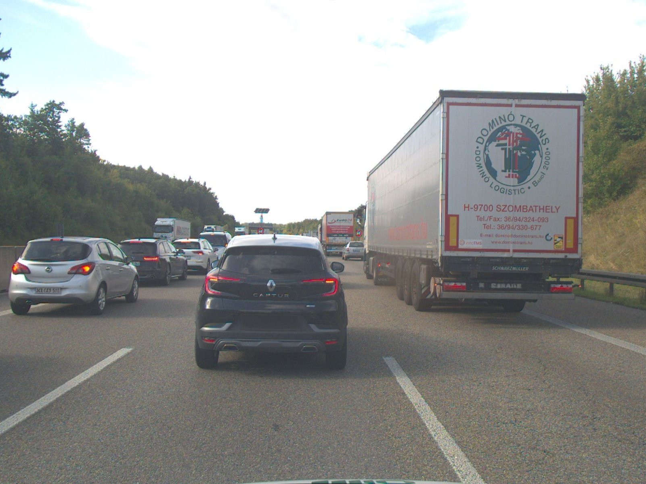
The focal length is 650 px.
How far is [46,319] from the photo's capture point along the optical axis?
12.1 metres

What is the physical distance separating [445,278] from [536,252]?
6.05ft

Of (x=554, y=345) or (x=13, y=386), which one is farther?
(x=554, y=345)

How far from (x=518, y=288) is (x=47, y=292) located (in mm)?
8676

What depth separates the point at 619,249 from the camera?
27383mm

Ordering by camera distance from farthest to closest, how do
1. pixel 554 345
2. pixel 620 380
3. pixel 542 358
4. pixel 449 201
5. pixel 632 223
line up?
1. pixel 632 223
2. pixel 449 201
3. pixel 554 345
4. pixel 542 358
5. pixel 620 380

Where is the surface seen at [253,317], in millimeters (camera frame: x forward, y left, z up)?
(7146, 761, -790)

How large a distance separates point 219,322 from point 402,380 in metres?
2.10

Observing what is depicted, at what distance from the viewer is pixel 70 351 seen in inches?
348

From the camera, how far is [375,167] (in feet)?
75.0

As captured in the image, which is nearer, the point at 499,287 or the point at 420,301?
the point at 499,287

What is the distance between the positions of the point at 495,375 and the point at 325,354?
2.03 meters

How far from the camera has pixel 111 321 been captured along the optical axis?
12.0 metres

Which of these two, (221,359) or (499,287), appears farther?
(499,287)

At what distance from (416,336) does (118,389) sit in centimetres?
531

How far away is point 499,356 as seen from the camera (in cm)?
885

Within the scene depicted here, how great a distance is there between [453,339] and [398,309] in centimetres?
392

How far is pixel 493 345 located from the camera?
9.67 meters

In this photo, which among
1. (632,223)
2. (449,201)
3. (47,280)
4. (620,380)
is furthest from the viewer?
(632,223)

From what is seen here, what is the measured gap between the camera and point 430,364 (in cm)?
816

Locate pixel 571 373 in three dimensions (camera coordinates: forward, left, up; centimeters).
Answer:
(764, -291, -147)

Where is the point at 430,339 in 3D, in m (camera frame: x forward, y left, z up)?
(10.78, -1.78, -1.54)

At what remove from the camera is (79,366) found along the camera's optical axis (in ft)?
25.6
